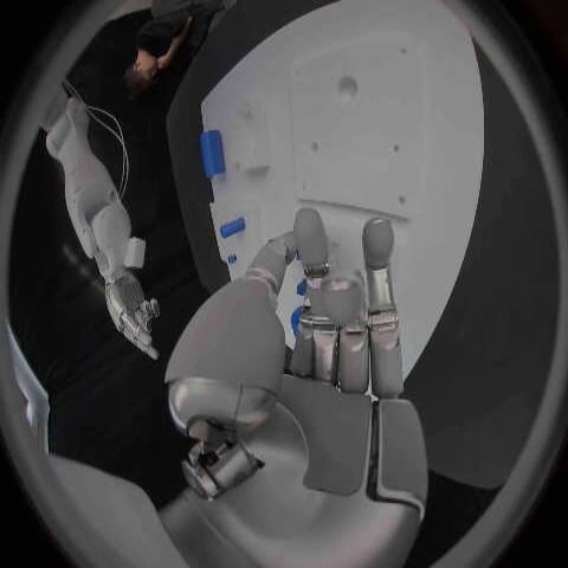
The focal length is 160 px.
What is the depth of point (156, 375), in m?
0.697
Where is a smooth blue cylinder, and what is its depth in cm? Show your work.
Location: (212, 142)
Edges: (209, 130), (214, 174)
Apparent span = sqrt((214 - 209)^2 + (174 - 130)^2) = 44 px
Physical span: about 5.6 cm
Depth = focal length * physical span / apparent span = 160 * 5.6 / 44 = 20.4 cm
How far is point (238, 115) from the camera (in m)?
0.146
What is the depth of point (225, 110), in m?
0.173
